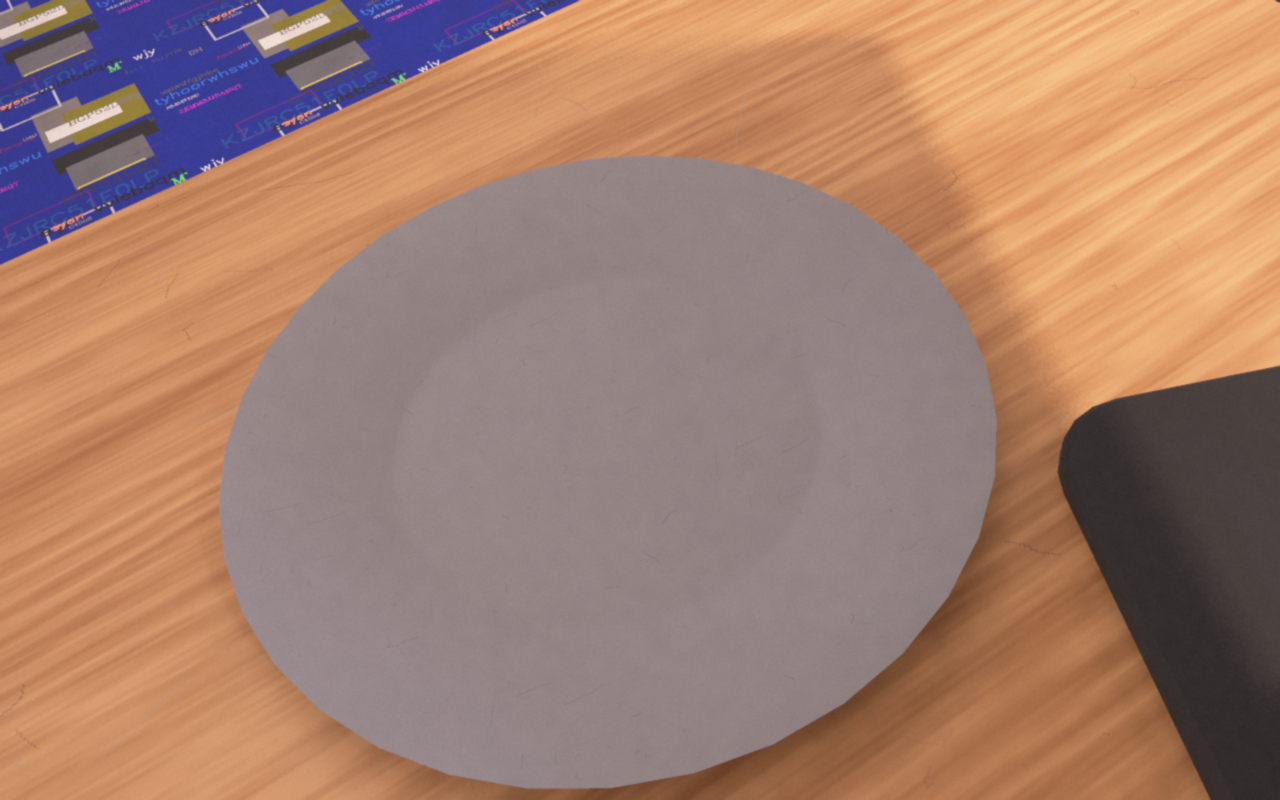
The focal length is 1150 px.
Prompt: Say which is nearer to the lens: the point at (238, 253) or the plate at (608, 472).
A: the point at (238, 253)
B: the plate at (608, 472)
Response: B: the plate at (608, 472)

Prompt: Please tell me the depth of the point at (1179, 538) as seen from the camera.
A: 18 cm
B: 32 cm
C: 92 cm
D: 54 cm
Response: B: 32 cm

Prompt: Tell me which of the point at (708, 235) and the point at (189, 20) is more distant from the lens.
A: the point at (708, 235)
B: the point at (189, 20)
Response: B: the point at (189, 20)

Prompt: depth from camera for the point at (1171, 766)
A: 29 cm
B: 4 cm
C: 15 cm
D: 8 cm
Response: A: 29 cm

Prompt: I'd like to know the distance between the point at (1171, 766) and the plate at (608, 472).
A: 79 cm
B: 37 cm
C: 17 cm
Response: C: 17 cm

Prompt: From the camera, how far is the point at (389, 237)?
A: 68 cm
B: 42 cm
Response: B: 42 cm

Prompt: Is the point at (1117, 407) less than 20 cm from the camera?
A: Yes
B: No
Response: B: No

